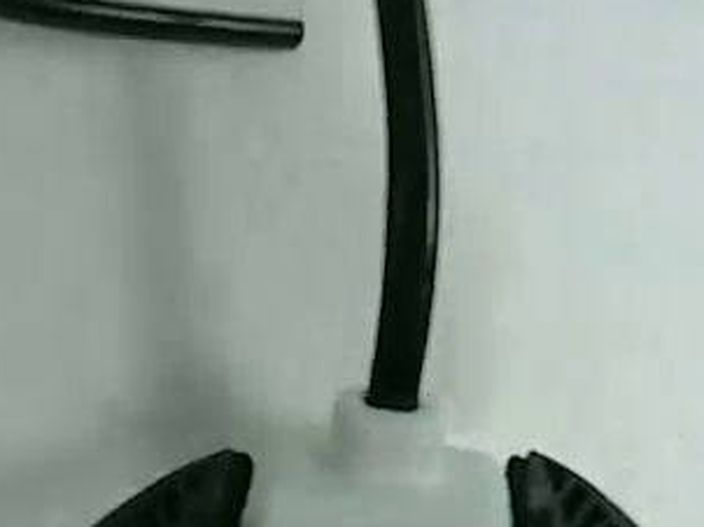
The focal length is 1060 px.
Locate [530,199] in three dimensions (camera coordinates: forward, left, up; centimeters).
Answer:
(15.4, -2.6, 0.9)

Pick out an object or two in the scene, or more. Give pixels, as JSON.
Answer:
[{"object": "black cord", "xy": [406, 150]}]

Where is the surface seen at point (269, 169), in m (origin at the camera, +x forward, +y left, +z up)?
(0.147, 0.011, 0.013)

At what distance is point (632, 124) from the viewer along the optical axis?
0.16m

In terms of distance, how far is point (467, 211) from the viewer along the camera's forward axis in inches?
5.99

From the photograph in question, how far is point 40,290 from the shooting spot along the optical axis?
142 mm

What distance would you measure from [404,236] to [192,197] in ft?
0.14

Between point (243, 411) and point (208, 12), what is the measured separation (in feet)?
0.18

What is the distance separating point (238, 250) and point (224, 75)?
0.02 meters

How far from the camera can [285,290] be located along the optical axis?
0.15m

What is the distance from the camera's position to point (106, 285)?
0.14m

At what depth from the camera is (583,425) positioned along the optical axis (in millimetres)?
152

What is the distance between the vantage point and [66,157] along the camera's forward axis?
0.468 ft

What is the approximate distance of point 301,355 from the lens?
146 millimetres

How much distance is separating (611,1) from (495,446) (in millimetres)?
66
